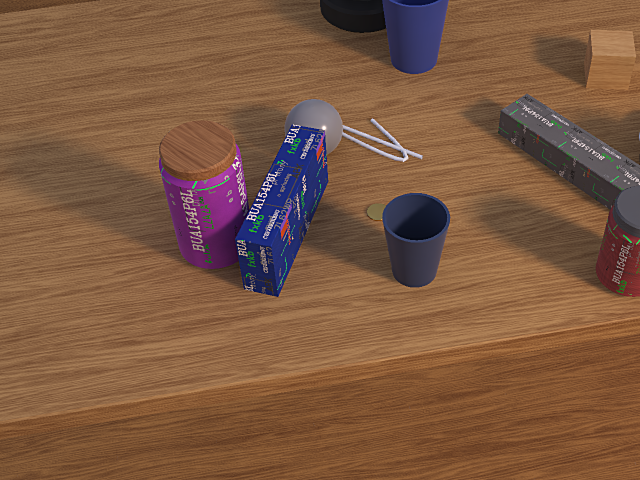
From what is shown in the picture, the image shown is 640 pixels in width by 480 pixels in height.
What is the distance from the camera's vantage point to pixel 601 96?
1173mm

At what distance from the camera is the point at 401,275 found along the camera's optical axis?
0.981m

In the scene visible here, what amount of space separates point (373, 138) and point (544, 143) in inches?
7.82

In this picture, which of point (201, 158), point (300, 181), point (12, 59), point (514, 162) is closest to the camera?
point (201, 158)

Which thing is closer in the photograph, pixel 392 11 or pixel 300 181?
pixel 300 181

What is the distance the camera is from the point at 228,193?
3.103ft

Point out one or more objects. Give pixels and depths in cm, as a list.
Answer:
- box (568, 150): 106.0 cm
- cup (415, 224): 99.1 cm

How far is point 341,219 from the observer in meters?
1.061

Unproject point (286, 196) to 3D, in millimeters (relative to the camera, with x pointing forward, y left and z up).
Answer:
(976, 34, 44)

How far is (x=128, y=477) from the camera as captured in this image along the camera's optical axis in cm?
163.7

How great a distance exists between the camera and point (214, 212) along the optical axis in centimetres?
95.3

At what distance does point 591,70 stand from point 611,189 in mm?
203

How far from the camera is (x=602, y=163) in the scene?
1044 mm

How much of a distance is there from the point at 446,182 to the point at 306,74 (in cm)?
26.0

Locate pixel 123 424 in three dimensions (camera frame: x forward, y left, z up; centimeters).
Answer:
(170.7, 35.0, -32.8)

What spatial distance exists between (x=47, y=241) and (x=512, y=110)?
0.548 metres

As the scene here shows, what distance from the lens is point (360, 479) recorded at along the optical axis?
161.2 cm

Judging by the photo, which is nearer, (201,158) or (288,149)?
(201,158)
